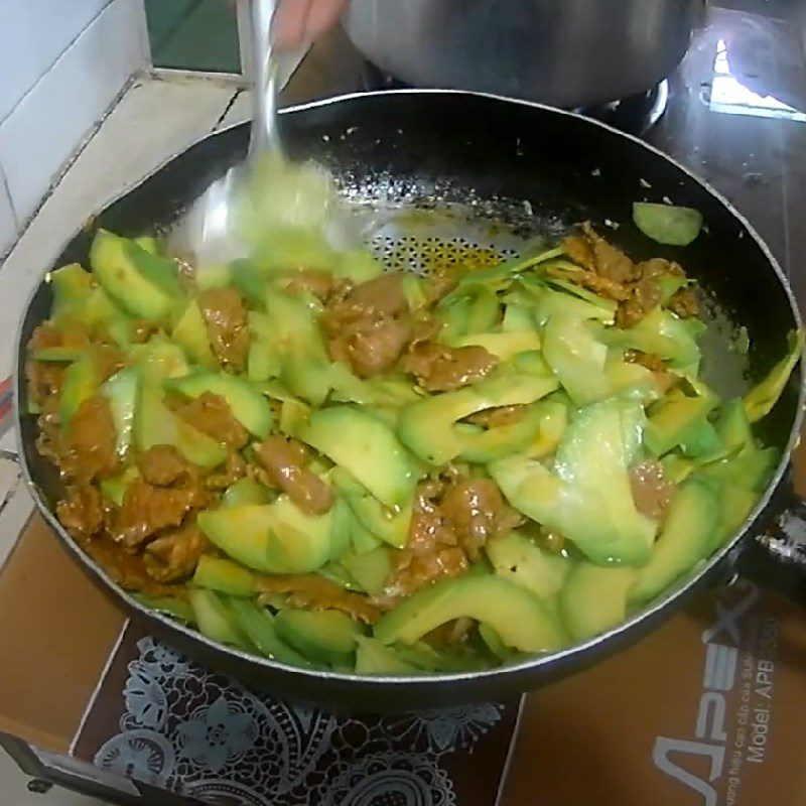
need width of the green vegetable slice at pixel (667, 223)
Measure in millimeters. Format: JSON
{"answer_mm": 15}
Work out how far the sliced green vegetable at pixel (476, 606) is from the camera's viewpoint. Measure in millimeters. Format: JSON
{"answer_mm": 458}
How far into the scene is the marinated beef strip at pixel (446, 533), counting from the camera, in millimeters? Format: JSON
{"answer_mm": 482}
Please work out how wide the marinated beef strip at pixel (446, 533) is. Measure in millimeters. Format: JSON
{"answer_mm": 26}
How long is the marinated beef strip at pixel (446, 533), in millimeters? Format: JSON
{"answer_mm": 53}
